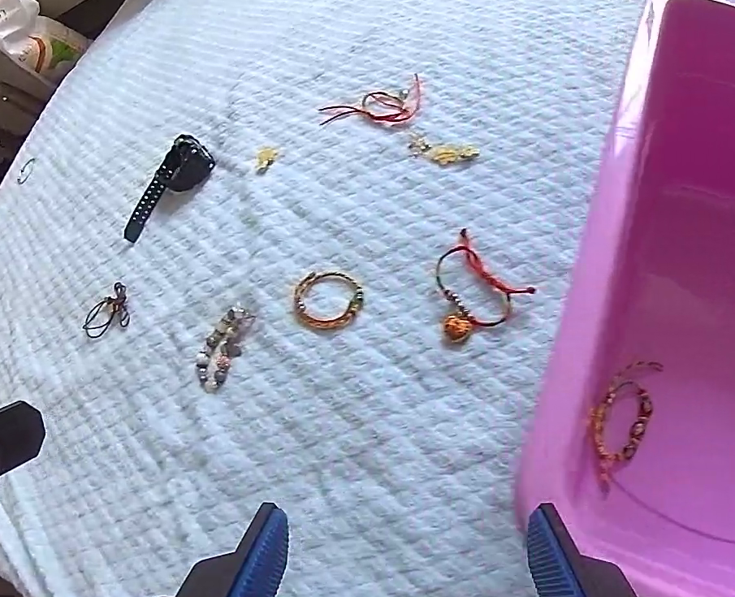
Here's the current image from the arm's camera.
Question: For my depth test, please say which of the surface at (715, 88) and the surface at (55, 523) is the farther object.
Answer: surface at (55, 523)

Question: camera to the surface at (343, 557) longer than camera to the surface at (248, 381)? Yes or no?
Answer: no

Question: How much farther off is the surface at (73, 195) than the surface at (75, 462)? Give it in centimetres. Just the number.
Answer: 20.0

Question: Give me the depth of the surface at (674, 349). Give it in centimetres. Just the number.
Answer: 31.6

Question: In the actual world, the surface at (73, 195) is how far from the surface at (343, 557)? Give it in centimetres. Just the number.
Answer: 63.0

